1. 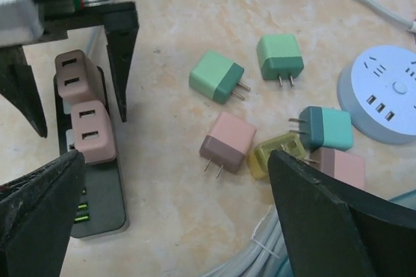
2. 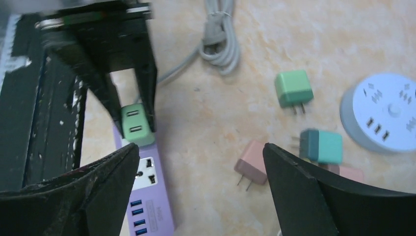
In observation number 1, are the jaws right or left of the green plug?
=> Left
